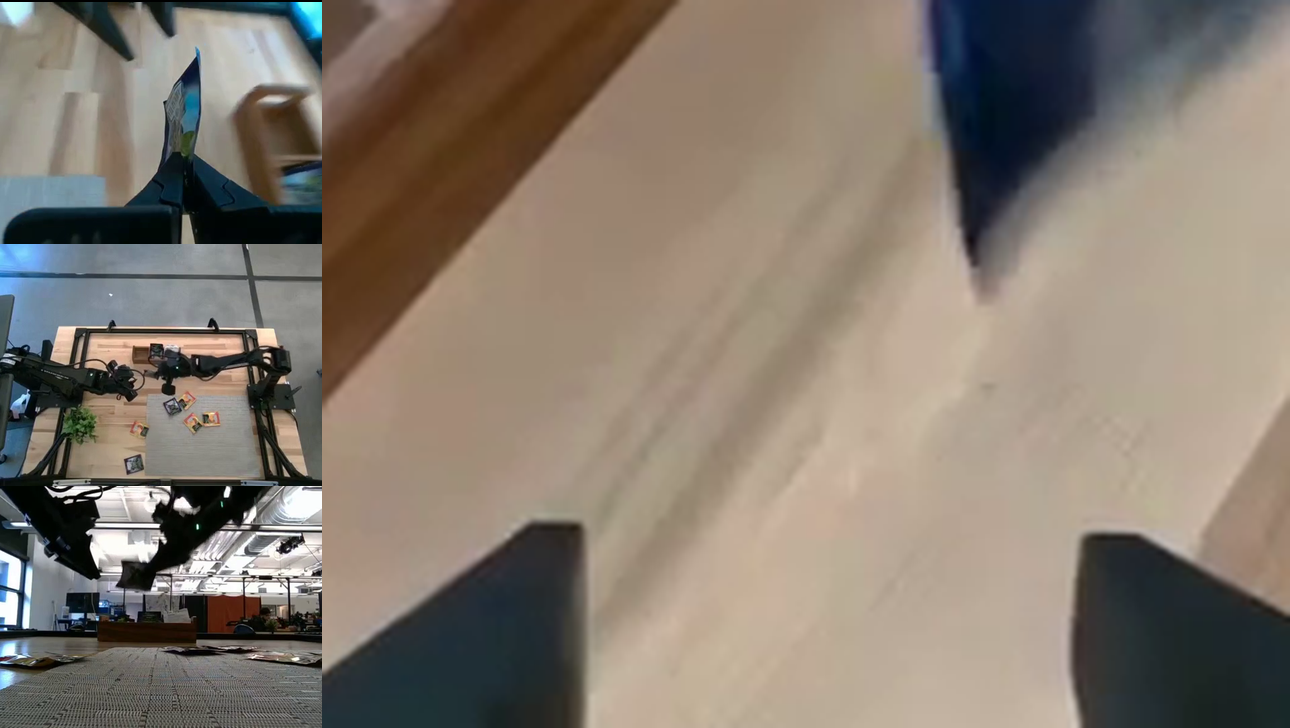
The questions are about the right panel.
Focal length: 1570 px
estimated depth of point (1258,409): 25 centimetres
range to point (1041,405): 25 centimetres
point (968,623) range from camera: 24 centimetres
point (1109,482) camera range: 24 centimetres
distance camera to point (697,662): 24 centimetres
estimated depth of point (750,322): 26 centimetres
